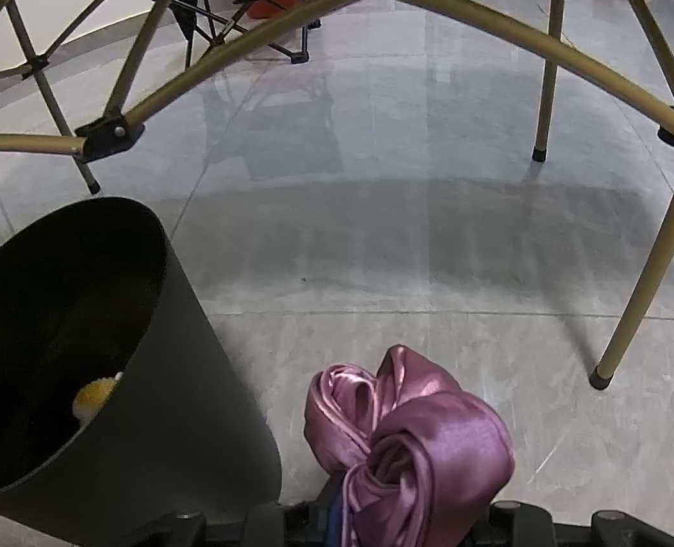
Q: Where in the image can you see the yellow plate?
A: not in frame
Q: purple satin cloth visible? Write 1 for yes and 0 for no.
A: 1
